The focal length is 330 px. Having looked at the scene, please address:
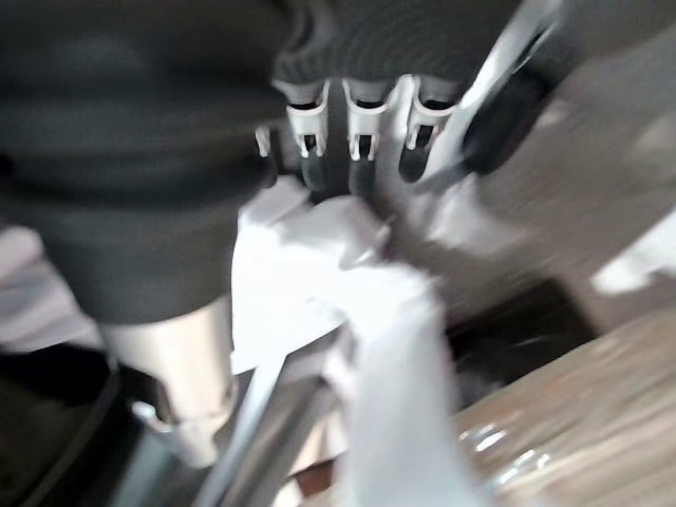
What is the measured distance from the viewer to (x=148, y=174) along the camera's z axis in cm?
5.2

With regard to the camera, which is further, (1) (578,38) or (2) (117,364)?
(1) (578,38)

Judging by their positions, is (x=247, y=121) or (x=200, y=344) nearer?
(x=247, y=121)

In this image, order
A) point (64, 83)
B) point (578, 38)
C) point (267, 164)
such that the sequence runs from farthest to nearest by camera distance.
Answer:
point (578, 38), point (267, 164), point (64, 83)

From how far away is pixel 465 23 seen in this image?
0.206ft

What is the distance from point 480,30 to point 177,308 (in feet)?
0.269

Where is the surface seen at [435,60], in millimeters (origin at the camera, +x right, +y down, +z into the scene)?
(24, -43, 69)

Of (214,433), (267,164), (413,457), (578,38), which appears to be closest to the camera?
(267,164)

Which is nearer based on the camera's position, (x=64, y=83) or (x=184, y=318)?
(x=64, y=83)

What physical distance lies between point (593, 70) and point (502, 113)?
111 mm

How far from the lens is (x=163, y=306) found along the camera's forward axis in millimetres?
69

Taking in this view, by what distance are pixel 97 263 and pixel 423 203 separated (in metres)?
0.505

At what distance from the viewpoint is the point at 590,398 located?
0.212m

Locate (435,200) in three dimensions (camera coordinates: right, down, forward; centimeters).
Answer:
(17.2, -10.5, 50.7)

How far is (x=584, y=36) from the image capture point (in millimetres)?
352

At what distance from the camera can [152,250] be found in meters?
0.061

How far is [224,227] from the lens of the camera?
0.215 feet

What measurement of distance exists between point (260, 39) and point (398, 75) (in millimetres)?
35

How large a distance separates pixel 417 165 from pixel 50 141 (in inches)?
5.65

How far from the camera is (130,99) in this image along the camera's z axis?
0.148 feet

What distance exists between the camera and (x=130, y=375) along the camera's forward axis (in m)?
0.078

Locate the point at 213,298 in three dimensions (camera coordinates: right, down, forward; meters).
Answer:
(-0.024, 0.006, 0.074)
